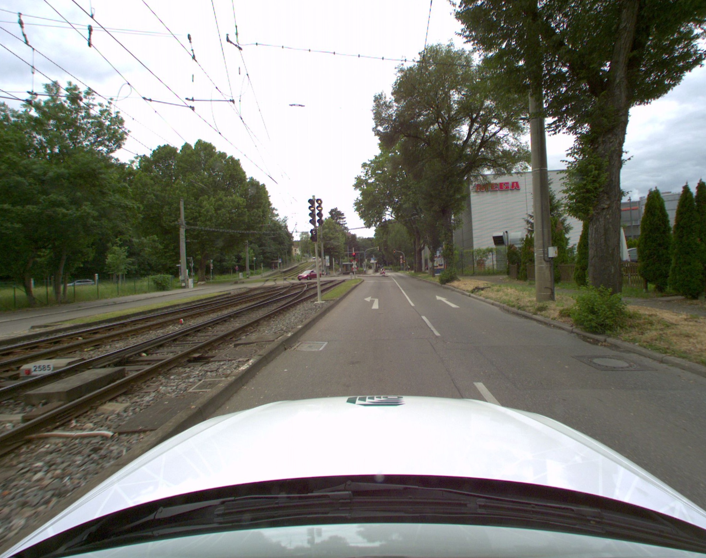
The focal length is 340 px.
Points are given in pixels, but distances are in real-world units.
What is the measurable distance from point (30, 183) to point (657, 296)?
104 feet

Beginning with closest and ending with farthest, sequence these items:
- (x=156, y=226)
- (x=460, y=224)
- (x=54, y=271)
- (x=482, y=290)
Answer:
(x=482, y=290) → (x=54, y=271) → (x=460, y=224) → (x=156, y=226)

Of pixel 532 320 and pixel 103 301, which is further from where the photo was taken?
pixel 103 301

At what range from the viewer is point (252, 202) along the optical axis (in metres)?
56.2

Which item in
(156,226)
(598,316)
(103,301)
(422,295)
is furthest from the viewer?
(156,226)

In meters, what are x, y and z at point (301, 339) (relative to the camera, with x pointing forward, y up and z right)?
(7.56, -1.29, -1.10)

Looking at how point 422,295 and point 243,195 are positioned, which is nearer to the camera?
point 422,295

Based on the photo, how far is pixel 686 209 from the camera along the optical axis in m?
9.37

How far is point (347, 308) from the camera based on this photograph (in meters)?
12.9

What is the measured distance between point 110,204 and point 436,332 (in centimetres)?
2398

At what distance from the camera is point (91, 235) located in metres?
21.9

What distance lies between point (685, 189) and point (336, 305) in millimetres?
11830

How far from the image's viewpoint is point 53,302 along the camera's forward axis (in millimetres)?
24724

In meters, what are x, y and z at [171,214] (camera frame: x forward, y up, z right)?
(50.13, 9.13, -25.73)

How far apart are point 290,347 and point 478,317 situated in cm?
564

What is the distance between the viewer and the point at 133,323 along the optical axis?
12073 mm

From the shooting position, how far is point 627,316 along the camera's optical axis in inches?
262

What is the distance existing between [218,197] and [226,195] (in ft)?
11.8

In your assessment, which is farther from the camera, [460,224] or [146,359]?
[460,224]

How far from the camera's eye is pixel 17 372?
623cm

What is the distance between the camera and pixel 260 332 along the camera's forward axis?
8660mm

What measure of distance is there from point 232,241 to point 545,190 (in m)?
59.1

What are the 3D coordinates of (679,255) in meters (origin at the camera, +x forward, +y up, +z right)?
(9.50, 0.67, 9.49)
